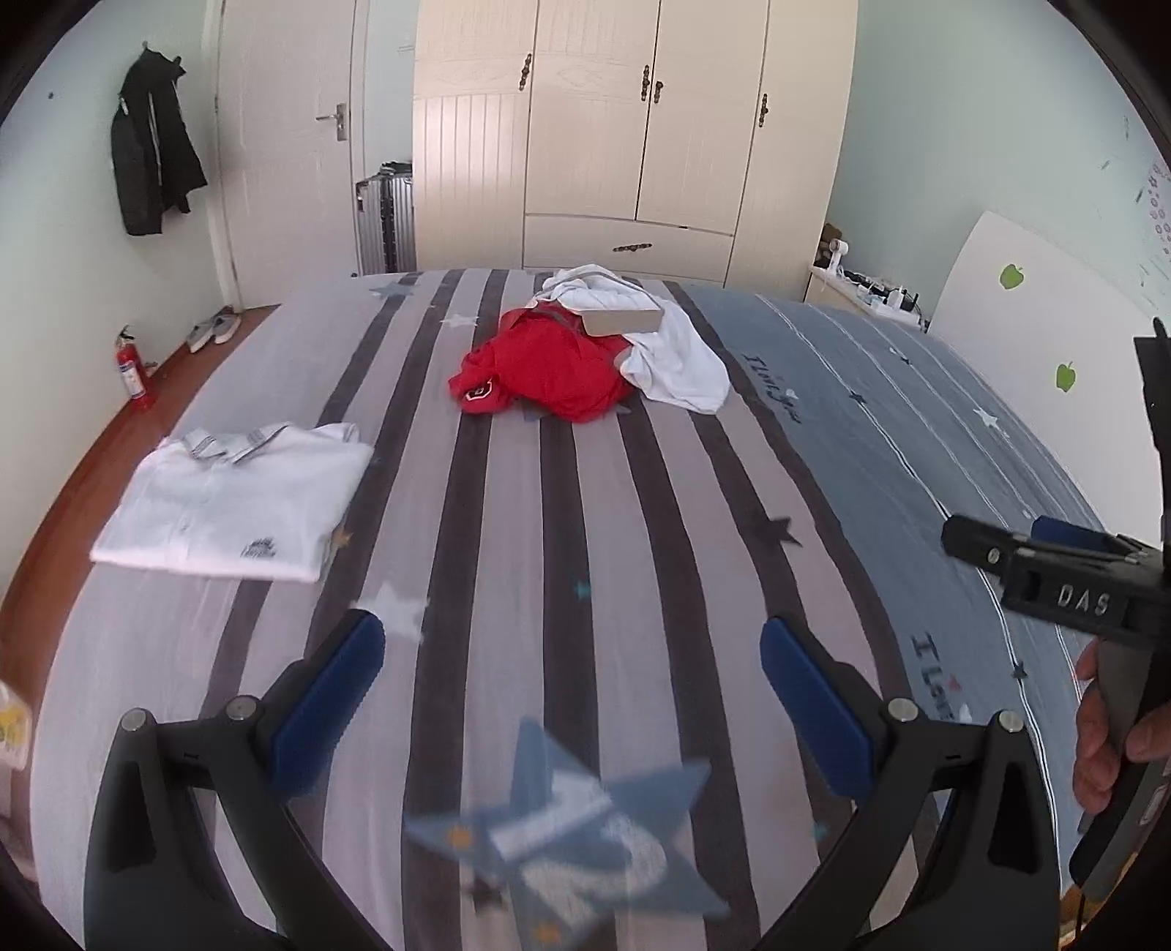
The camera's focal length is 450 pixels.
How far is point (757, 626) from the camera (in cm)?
37.7
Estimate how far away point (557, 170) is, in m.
1.272
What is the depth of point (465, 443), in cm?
52.6
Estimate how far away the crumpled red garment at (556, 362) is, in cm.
61.0
